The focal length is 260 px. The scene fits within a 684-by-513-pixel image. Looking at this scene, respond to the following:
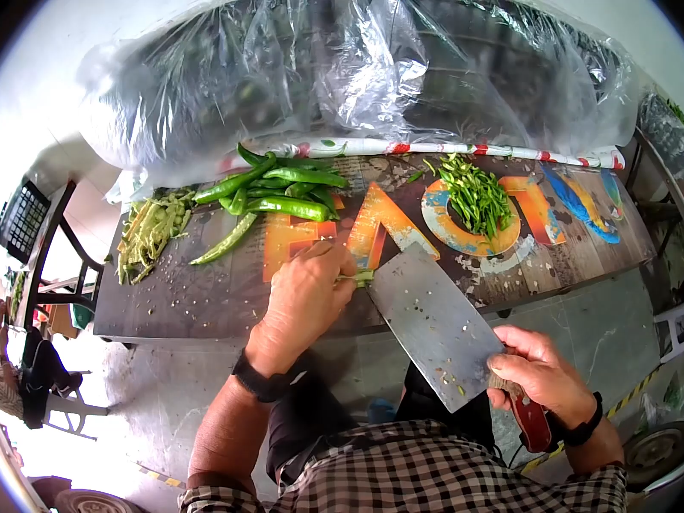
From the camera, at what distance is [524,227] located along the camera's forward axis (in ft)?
1.04

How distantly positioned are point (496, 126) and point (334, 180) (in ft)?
0.86

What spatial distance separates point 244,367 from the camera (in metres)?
0.21

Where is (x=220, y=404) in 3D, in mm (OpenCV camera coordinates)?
(-120, 142, 206)

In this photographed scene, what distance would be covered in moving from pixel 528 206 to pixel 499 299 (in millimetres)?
174

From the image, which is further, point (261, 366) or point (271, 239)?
point (271, 239)

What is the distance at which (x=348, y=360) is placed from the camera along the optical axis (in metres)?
0.94

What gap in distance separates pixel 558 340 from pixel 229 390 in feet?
4.33

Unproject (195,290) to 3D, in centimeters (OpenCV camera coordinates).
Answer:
(-20.4, 4.6, 32.4)

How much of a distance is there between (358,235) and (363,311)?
10.0cm

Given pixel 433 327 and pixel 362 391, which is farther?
pixel 362 391

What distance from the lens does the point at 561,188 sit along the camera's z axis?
0.34 metres

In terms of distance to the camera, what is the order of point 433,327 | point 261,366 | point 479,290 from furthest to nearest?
point 479,290 > point 433,327 > point 261,366

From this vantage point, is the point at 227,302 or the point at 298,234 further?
the point at 298,234

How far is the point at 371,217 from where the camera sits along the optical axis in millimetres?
346

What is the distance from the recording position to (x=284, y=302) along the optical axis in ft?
0.76

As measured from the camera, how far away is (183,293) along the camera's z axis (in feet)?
1.06

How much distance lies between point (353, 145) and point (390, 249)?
0.18 meters

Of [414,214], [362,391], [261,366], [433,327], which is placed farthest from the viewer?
[362,391]

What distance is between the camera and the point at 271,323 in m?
0.23

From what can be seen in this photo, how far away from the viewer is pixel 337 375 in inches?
36.76

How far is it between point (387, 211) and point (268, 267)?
174mm

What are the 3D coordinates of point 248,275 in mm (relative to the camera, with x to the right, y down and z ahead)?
(-120, 24, 323)
